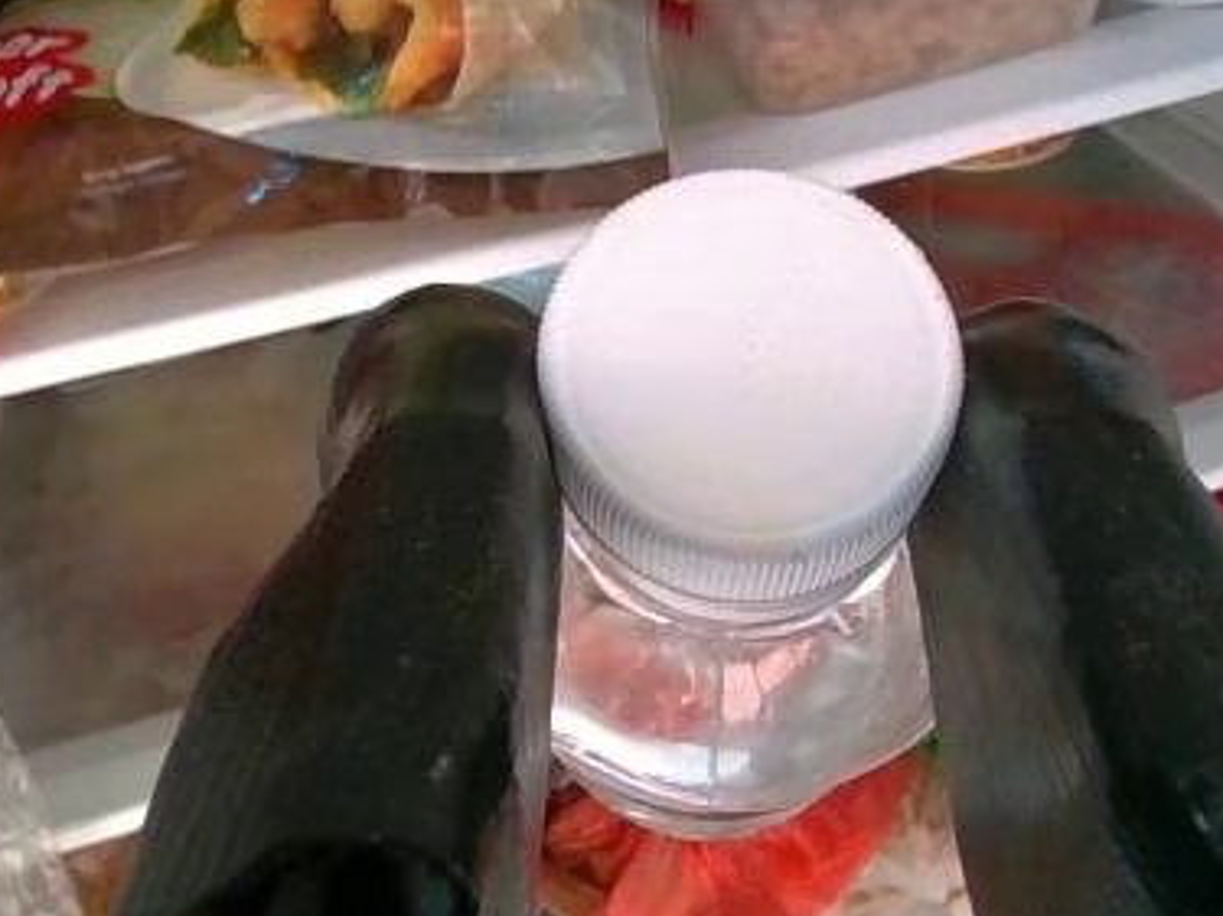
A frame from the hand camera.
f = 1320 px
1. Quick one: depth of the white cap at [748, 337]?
Close to 8.9 centimeters.
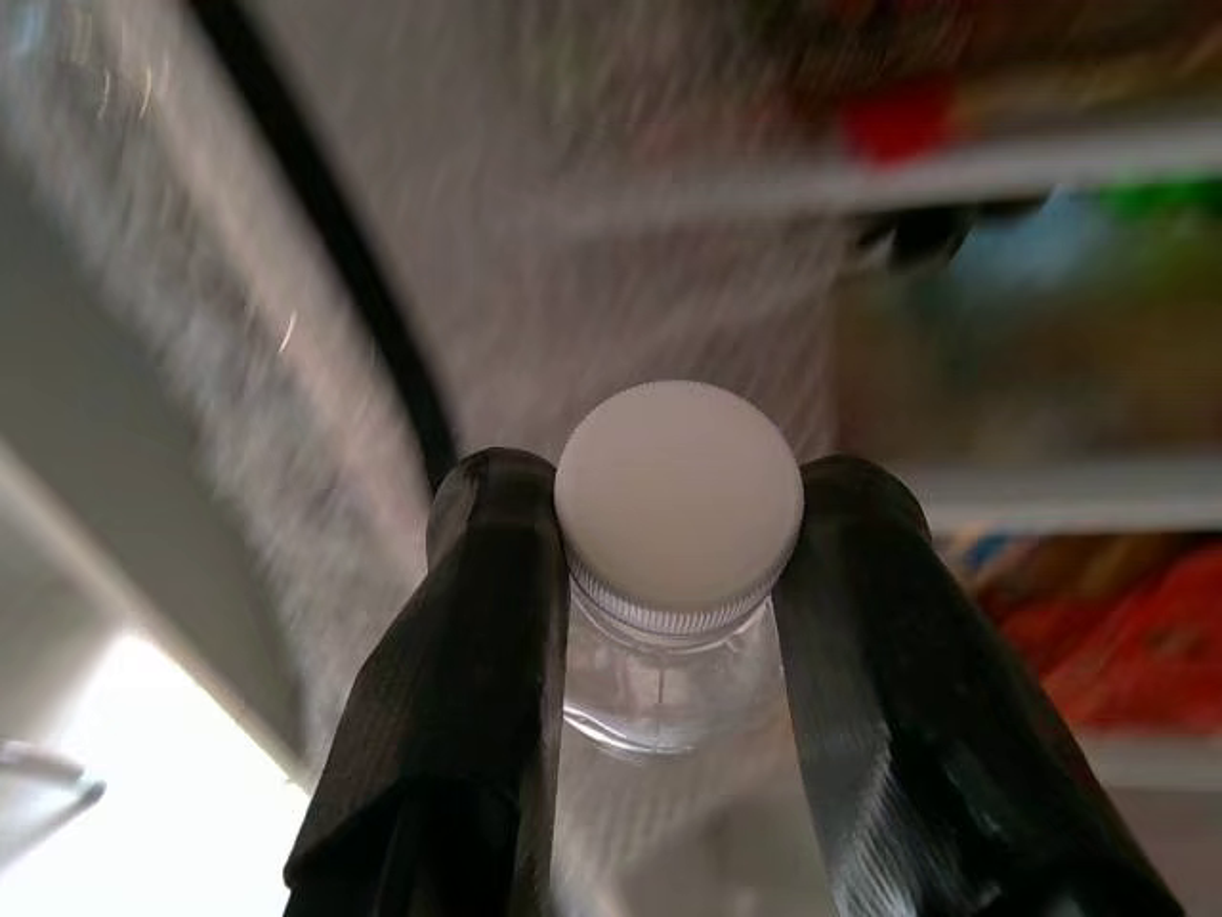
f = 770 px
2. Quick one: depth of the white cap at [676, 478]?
Close to 8.7 centimeters.
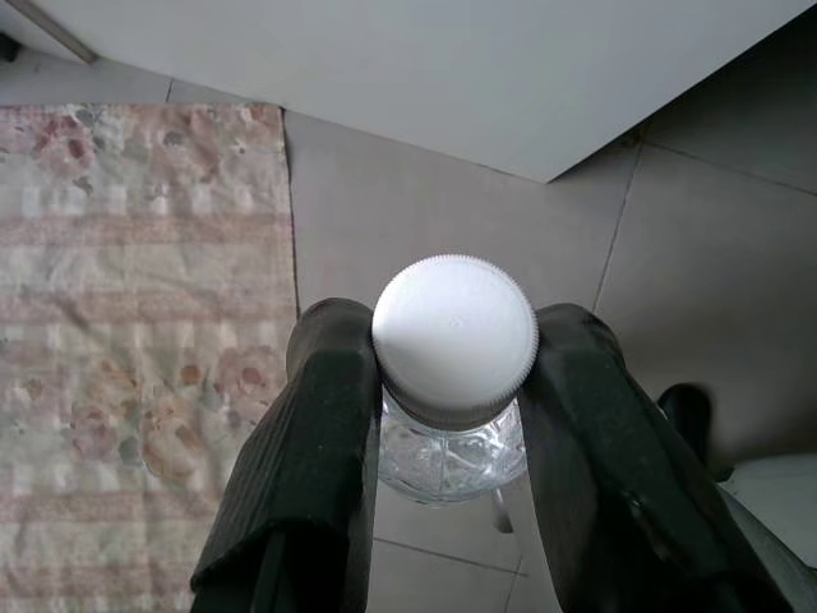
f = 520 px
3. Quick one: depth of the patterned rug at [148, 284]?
Close to 63.4 centimeters.
